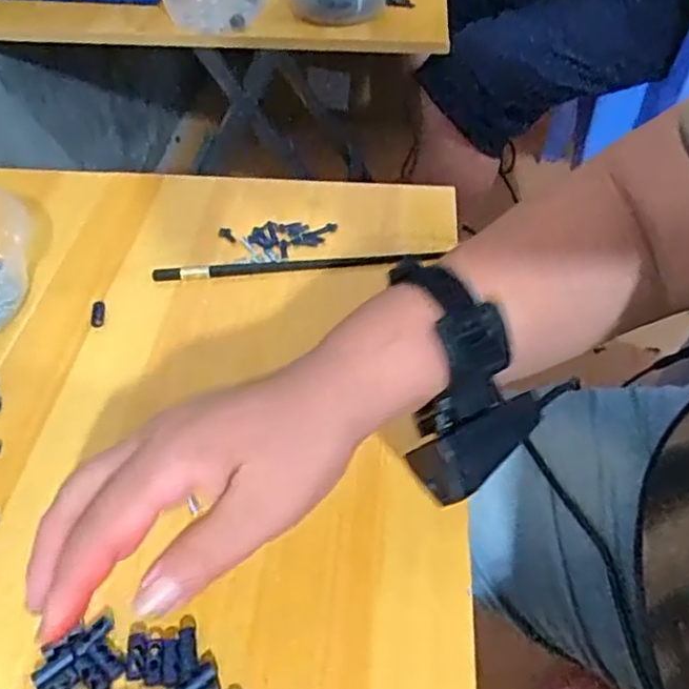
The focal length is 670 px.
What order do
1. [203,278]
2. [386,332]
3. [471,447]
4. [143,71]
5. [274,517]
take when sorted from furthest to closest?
[143,71] → [203,278] → [471,447] → [386,332] → [274,517]

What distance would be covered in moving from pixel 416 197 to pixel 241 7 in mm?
377

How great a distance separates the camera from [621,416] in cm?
45.7

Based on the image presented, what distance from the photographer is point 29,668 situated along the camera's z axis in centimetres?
32.4

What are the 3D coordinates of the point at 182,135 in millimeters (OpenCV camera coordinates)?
(-314, -408, 1280)

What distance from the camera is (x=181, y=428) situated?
0.857 ft

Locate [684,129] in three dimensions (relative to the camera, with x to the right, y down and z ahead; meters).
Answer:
(0.150, -0.095, 0.286)

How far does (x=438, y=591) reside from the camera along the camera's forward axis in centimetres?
34.3

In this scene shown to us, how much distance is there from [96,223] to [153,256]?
0.068 m

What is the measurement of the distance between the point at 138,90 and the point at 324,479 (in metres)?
1.042

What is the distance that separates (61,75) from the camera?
3.272 feet

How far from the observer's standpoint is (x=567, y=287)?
31.0cm

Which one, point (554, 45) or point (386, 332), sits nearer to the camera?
point (386, 332)

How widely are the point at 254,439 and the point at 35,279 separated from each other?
12.36 inches

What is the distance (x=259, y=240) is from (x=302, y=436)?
10.91 inches

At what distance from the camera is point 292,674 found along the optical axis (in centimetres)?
32.4

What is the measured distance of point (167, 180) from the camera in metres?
0.557

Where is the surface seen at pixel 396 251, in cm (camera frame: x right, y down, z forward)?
(3.9, -7.1, 50.3)

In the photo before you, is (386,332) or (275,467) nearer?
(275,467)

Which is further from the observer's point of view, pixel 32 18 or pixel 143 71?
pixel 143 71

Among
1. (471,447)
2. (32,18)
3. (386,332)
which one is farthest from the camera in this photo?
(32,18)

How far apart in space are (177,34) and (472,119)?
0.372 metres

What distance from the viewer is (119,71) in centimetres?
105.5
